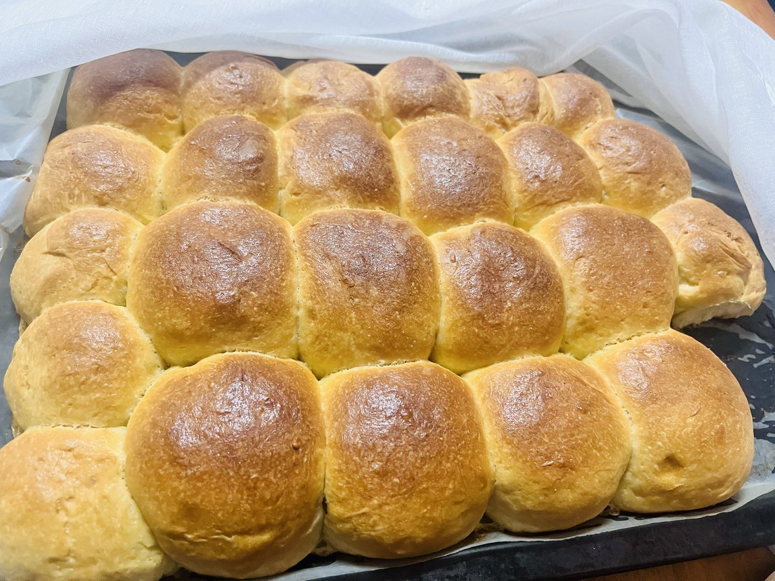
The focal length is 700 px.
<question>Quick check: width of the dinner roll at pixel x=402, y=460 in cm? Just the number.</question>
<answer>6.1</answer>
